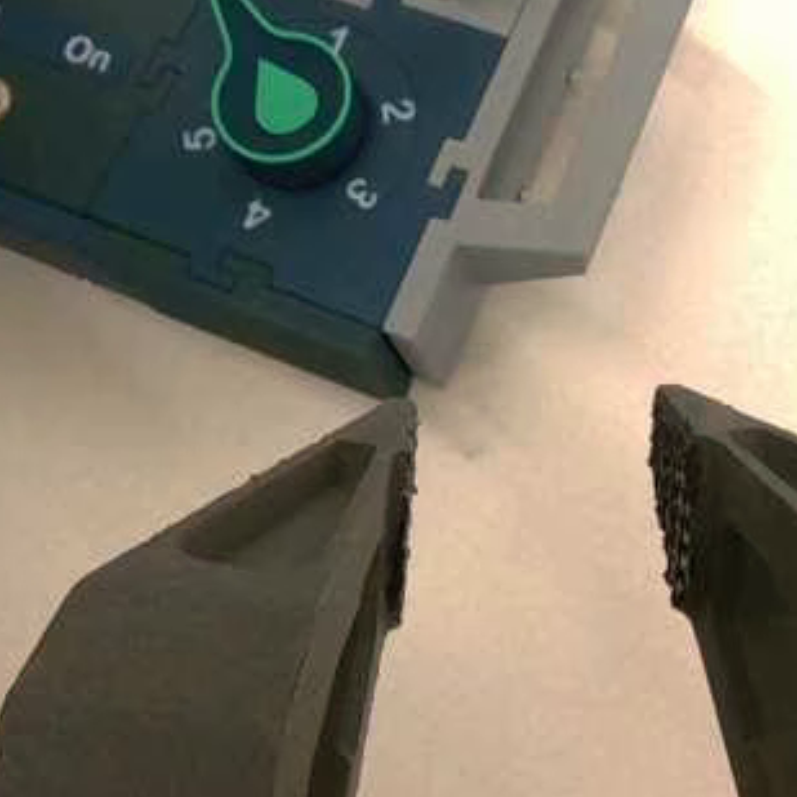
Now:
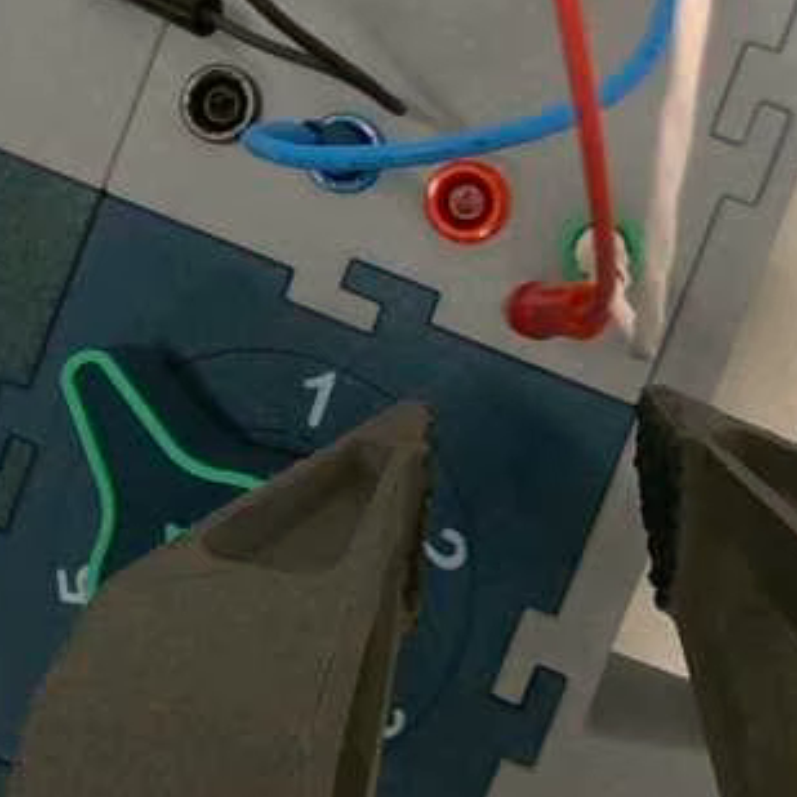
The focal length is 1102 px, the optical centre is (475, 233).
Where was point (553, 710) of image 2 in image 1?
[460, 188]
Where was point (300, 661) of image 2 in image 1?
on the gripper
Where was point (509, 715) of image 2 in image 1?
[436, 194]
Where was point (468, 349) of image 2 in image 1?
[419, 15]
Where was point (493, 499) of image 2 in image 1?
[429, 82]
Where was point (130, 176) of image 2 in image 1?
out of view
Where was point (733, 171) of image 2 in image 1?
out of view
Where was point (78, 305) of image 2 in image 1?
[209, 2]
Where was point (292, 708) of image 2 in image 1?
on the gripper
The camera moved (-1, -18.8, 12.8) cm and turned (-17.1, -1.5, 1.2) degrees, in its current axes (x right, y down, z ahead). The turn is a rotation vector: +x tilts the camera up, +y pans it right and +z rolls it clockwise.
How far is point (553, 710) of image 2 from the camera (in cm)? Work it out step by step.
Match in image 1: (460, 188)
Lens distortion: small
Without the rotation = (460, 188) rotated by (17.1, 1.5, -1.2) degrees = (484, -156)
Disparity in y = -156 - 710 = -866 px
Pixels from centre = -156 - 233 = -389 px
Depth = (focal length * move down - pixels from centre * move ahead) / disparity = (1102 * (-18.8) - (-389) * 12.8) / (-866) = (-20717.6 - (-4979.2)) / (-866) = -15738.4 / (-866) = 18.2 cm
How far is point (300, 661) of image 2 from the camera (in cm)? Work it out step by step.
Match in image 1: it moves with the camera, so can't triangulate
Depth: about 7.3 cm
